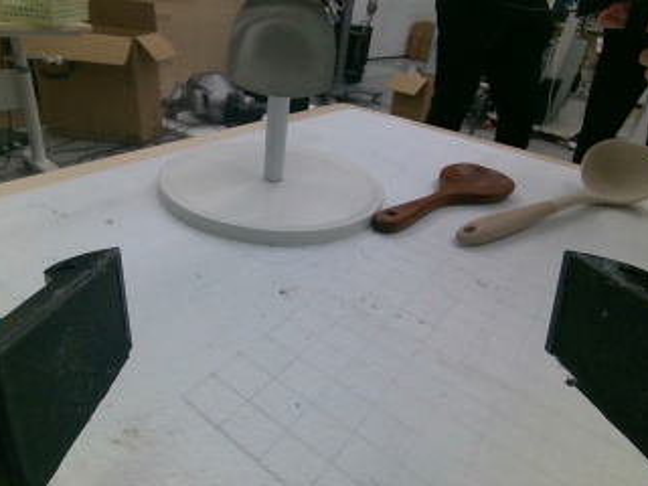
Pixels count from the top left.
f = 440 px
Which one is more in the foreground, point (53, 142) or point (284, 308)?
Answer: point (284, 308)
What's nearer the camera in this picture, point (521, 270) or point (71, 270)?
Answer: point (71, 270)
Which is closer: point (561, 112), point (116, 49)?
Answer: point (116, 49)
